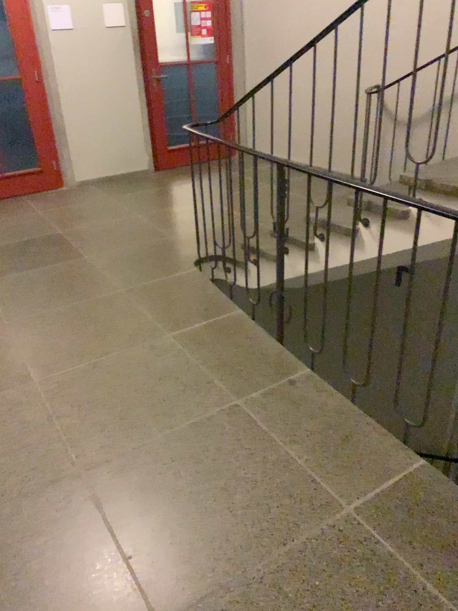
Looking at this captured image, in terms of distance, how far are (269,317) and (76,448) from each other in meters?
1.26

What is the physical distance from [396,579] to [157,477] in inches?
33.0

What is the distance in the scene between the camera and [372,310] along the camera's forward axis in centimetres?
206

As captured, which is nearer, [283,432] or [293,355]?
[283,432]

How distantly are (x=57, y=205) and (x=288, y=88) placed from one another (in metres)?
2.96

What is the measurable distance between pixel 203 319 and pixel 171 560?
4.82ft

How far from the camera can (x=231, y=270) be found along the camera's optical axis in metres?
3.38

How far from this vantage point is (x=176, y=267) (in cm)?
349

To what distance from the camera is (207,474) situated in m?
1.83

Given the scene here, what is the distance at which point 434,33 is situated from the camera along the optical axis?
396cm

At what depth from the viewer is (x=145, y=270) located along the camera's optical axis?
3482 millimetres

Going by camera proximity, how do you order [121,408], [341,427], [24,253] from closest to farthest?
1. [341,427]
2. [121,408]
3. [24,253]

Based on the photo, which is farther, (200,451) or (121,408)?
(121,408)

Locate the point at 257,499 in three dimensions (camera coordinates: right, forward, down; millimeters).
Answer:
(101, 1728, 678)

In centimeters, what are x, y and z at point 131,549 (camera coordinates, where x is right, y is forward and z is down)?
(-30, 158, 77)

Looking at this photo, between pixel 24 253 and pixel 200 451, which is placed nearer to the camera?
pixel 200 451

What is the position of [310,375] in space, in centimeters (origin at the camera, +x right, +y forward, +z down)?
(37, 231, 34)

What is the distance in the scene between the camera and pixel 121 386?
2.33m

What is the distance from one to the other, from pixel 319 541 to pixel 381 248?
1441 mm

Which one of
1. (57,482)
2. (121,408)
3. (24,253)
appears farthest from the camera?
(24,253)

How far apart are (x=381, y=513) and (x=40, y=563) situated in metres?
1.08

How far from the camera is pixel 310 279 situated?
8.19 feet

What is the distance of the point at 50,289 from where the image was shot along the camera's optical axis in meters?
3.29
